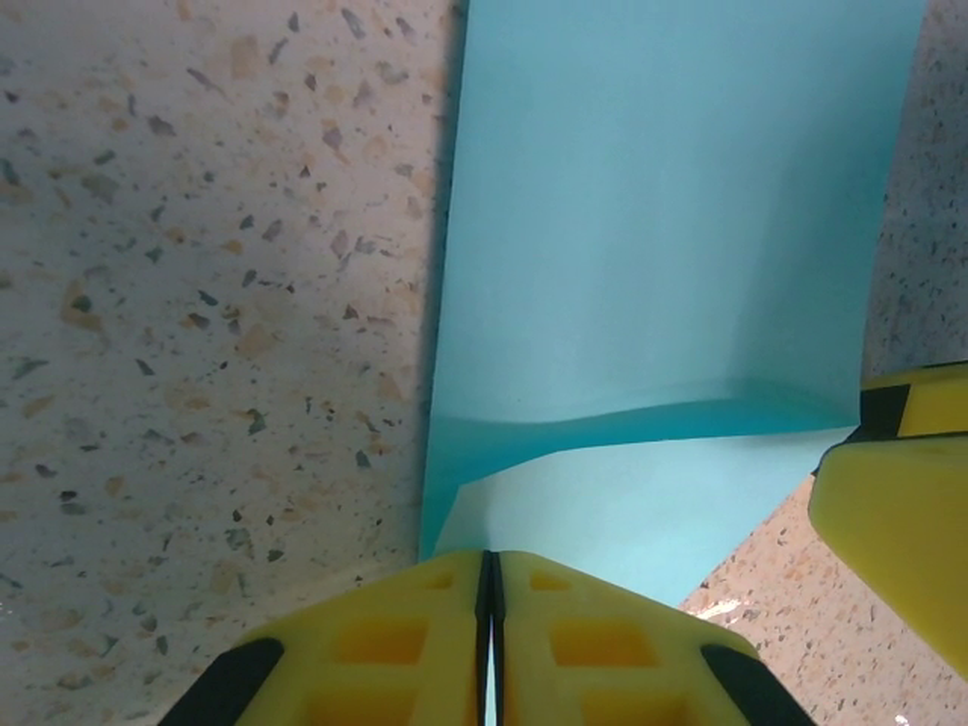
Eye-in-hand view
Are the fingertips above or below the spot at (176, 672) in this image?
above
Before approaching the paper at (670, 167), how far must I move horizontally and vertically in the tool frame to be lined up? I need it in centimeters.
3.1 right, 5.7 up
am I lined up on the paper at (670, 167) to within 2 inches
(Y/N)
N
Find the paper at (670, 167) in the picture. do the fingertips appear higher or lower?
lower
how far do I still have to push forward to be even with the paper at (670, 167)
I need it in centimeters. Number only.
4.0
